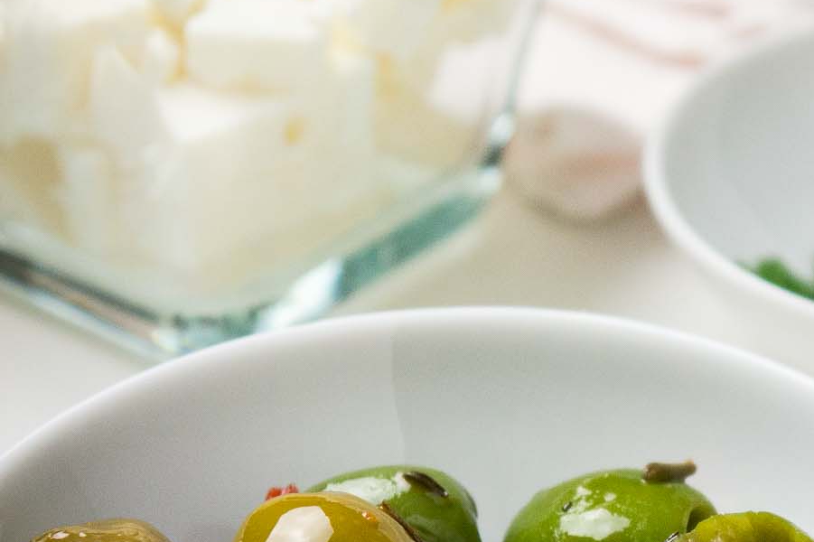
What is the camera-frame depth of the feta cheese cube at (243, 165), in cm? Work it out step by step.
Opposite edges: (141, 176), (371, 176)
True size across the view ≈ 3.3 cm
Size in the image = 371 − 141 = 230 px
Focal length ≈ 2620 px
Distance = focal length × true size ÷ size in the image = 2620 × 3.3 ÷ 230 = 37.6 cm
